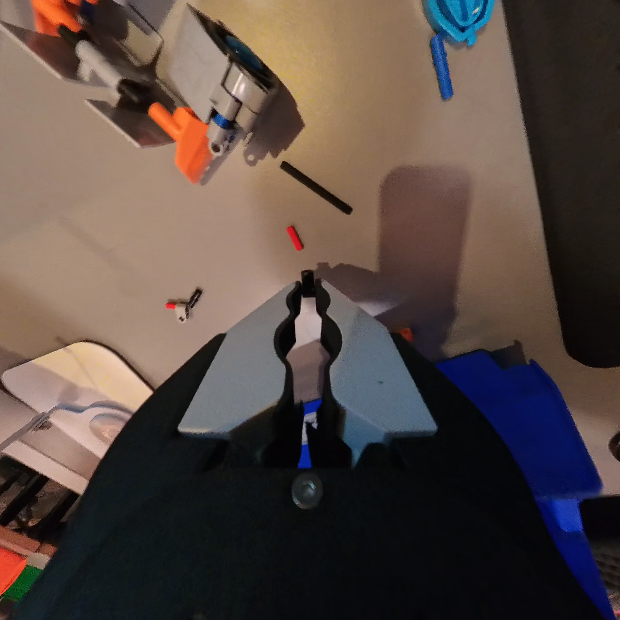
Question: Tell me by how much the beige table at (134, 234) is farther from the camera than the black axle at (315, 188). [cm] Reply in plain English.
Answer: The depth gap between the black axle at (315, 188) and the farther beige table at (134, 234) is 3.2 cm.

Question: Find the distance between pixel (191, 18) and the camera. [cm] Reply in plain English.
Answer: The scene depth at pixel (191, 18) is 9.8 cm.

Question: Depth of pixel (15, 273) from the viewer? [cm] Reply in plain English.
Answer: The z-distance from the camera to pixel (15, 273) is 20.9 cm.

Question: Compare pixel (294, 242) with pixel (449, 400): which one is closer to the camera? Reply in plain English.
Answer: Looking at pixel (294, 242) and pixel (449, 400), the camera sits closer to pixel (449, 400).

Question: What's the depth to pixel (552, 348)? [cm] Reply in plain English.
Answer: In this image, the depth of pixel (552, 348) is roughly 19.0 cm.

